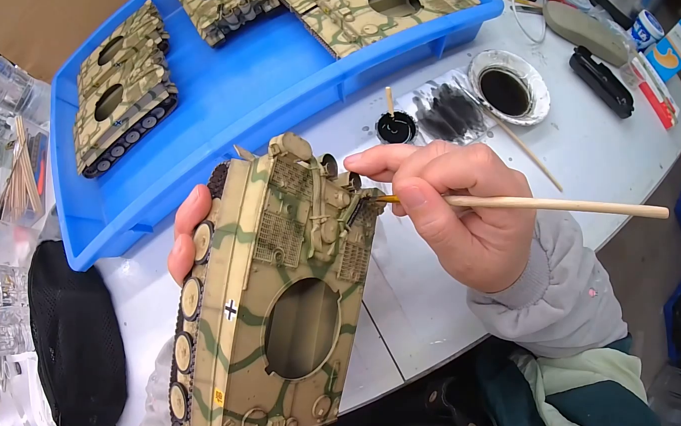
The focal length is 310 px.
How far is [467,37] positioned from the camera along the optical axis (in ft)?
0.969

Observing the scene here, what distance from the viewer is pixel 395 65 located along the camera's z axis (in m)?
0.302

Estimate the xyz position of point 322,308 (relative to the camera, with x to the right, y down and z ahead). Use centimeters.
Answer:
(-1.1, 5.8, 18.2)

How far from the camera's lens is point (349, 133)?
0.302 meters

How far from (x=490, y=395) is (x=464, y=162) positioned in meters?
0.208

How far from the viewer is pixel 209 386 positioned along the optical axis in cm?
11.4

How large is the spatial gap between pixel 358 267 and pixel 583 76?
0.392m

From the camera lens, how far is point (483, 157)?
11.6 centimetres

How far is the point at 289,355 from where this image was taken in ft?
0.609

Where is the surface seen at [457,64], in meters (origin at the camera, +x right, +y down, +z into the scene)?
(0.135, -0.173, 0.307)

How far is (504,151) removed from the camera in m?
0.282

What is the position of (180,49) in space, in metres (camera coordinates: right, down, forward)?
(-0.217, -0.236, 0.344)

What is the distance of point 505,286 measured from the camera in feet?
0.546

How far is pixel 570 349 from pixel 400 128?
10.00 inches

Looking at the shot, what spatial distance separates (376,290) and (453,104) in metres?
0.202

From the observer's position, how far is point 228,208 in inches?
5.26

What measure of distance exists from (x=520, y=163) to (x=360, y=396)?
28.2 cm
